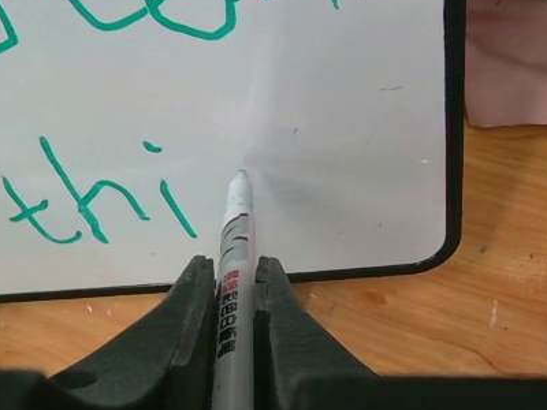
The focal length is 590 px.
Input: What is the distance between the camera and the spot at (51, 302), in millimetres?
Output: 299 millimetres, roughly.
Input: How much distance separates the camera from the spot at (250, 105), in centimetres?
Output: 20.4 centimetres, roughly.
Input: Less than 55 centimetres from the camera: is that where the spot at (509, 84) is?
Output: Yes
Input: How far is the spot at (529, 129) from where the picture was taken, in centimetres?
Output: 27.8 centimetres.
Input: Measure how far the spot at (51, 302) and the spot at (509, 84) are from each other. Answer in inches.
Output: I get 9.7 inches.
